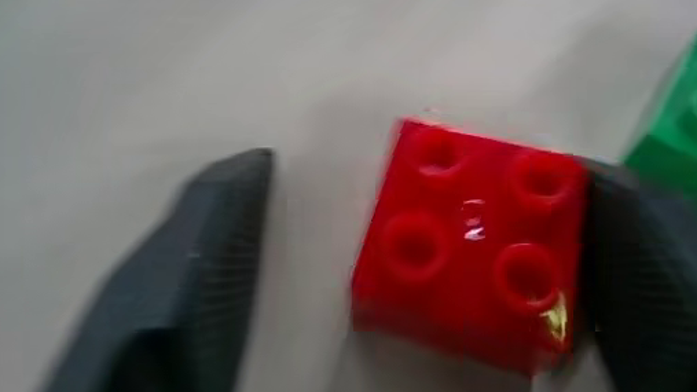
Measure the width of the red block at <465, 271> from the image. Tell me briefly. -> Something like 33mm.
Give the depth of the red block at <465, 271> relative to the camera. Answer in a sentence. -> I'd estimate 82mm.
